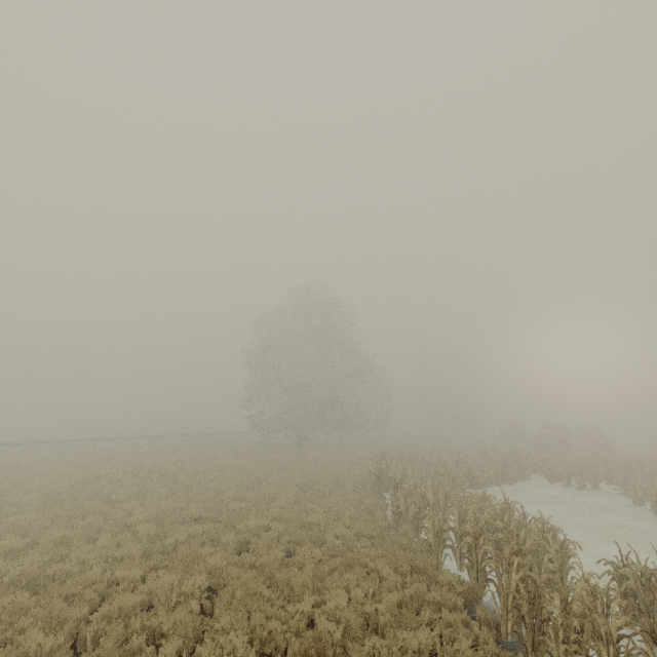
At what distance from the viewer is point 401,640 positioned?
20.0 ft

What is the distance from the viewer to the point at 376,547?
1041 cm

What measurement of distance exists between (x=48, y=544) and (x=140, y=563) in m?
3.03

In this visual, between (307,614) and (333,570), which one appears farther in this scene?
(333,570)

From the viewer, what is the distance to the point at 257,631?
252 inches

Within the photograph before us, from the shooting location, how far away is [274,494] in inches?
643

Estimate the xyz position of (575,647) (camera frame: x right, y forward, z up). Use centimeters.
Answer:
(415, 552, -536)

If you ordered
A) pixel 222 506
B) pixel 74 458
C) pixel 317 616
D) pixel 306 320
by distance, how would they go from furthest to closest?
1. pixel 306 320
2. pixel 74 458
3. pixel 222 506
4. pixel 317 616

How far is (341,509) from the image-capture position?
1448 cm

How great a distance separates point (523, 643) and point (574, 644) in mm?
835

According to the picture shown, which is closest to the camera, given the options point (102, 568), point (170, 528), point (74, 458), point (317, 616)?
point (317, 616)

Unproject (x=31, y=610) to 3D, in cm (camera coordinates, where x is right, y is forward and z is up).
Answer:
(-631, 697, -598)

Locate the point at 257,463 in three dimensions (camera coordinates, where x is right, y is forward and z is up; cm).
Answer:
(-518, 2386, -980)

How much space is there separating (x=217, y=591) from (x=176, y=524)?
3709mm

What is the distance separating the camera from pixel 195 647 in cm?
645

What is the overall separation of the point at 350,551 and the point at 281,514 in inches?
184

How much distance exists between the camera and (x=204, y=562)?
31.5 feet

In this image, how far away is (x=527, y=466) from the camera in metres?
25.6

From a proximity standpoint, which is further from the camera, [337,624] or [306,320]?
[306,320]

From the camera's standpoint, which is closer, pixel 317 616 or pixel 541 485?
pixel 317 616
